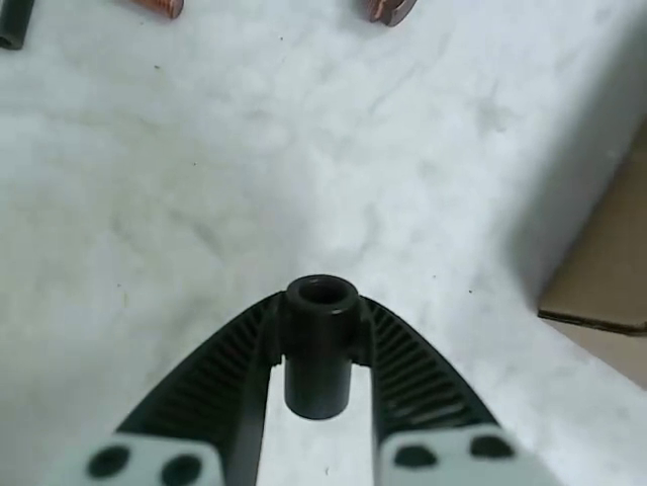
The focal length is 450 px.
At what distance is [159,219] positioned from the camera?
15.1 cm

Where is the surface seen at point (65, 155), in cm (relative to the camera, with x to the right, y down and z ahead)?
(-8.8, -2.9, 15.0)

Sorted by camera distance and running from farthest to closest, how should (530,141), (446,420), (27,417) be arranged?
1. (530,141)
2. (27,417)
3. (446,420)

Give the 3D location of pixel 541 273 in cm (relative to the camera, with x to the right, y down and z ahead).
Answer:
(7.4, 1.1, 16.3)

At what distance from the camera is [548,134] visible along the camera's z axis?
0.166 m

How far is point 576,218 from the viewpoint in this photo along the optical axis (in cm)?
16.5

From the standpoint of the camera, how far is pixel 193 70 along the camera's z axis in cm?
15.5

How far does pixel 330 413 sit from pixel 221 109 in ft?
0.341

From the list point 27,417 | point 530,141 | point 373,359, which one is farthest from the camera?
point 530,141

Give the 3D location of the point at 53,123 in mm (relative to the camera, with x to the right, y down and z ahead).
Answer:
(-92, -40, 150)

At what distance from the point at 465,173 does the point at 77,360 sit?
5.67 inches

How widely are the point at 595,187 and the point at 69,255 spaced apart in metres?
0.183

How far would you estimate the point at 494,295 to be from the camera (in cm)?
16.1

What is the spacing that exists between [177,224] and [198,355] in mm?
61

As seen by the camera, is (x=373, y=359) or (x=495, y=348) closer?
(x=373, y=359)

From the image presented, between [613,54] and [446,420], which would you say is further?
[613,54]

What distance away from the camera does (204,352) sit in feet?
0.346

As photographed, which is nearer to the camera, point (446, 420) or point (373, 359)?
point (446, 420)

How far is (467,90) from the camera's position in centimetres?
16.4

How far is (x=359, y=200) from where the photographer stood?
0.158 metres

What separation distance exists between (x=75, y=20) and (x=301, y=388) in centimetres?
14.1

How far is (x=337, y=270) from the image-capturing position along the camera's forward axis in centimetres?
15.6
